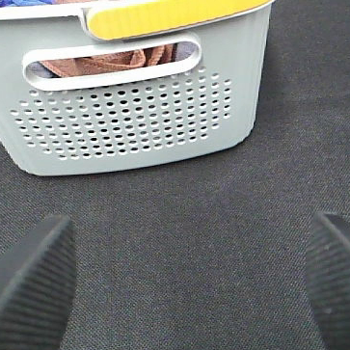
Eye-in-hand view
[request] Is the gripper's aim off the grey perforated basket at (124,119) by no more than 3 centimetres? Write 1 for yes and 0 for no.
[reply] 0
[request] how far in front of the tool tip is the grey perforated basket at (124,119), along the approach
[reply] 24.8 centimetres from the fingertips.
